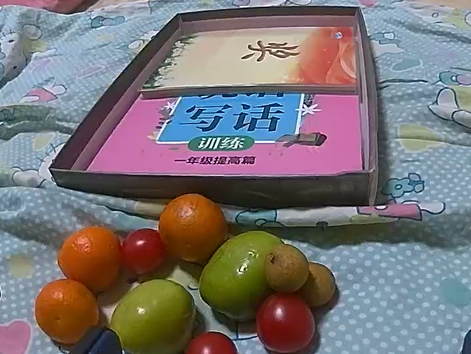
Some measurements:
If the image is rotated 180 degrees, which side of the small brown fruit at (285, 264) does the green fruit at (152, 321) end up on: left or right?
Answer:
Right.
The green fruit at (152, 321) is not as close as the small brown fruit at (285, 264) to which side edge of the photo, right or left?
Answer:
Right.
